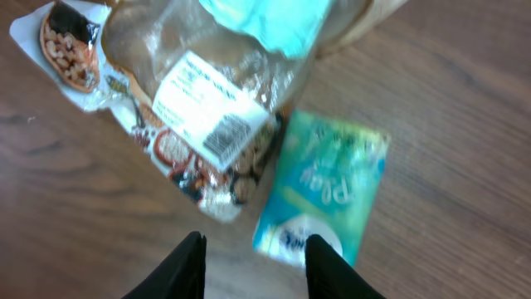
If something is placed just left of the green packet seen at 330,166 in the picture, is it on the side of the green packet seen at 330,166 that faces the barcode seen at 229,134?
Yes.
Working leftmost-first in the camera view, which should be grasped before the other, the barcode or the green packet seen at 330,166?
The barcode.
